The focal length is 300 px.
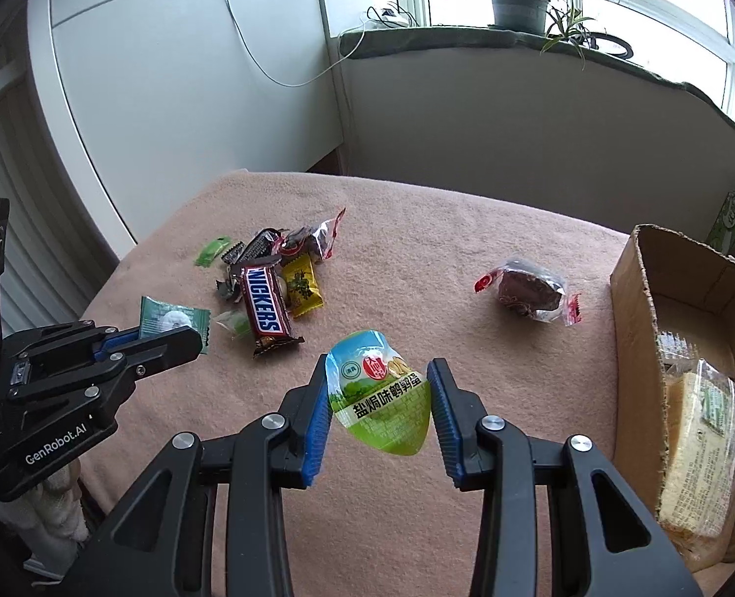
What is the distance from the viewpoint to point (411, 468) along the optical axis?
5.68 inches

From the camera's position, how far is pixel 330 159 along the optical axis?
801 mm

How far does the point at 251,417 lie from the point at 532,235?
0.27 m

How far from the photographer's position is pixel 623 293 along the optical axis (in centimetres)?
16.2

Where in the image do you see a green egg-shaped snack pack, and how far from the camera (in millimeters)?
(385,405), 104 millimeters

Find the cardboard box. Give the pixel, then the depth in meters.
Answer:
[634, 292], 0.140 meters

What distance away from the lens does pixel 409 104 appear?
0.61 meters

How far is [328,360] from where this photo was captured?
11.4 centimetres

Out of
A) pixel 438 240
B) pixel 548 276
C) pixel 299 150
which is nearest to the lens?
pixel 548 276

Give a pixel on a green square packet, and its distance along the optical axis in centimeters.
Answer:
[173,319], 13.5 centimeters

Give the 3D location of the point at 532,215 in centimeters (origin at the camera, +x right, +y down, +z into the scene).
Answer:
(16.7, -8.4, 26.7)

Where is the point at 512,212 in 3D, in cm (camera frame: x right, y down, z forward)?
(14.6, -8.6, 27.3)

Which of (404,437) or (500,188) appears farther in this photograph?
(500,188)

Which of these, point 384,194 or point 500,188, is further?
point 500,188

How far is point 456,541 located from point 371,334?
4.65 inches

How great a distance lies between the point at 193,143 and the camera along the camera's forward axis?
39.3cm

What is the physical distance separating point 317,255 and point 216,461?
187 millimetres

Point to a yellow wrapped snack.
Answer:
(698, 455)

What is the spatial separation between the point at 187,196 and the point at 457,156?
603mm

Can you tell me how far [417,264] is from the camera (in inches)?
9.63

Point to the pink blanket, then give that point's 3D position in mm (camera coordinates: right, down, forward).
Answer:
(427, 223), at (56, -71, 277)

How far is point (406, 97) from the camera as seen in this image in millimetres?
603
